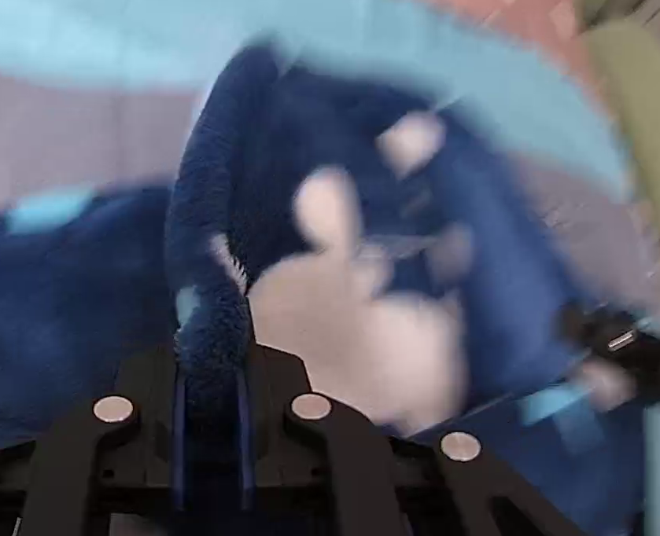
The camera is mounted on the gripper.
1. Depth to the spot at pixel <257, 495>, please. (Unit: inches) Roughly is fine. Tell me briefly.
Somewhere near 3 in.
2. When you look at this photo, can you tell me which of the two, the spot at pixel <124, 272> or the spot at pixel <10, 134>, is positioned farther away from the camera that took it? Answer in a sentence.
The spot at pixel <10, 134> is deeper.
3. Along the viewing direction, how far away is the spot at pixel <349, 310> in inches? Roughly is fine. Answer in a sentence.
The spot at pixel <349, 310> sits about 7 in away.
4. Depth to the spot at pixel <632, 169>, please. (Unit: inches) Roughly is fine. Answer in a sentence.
That's 24 in.
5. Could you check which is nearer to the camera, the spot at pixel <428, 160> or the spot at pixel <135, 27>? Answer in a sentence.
The spot at pixel <428, 160> is the nearer one.
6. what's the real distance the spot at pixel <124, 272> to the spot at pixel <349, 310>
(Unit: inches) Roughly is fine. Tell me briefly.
Around 3 in, point to point.
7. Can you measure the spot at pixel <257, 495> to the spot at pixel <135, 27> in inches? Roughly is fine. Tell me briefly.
Estimated: 13 in.
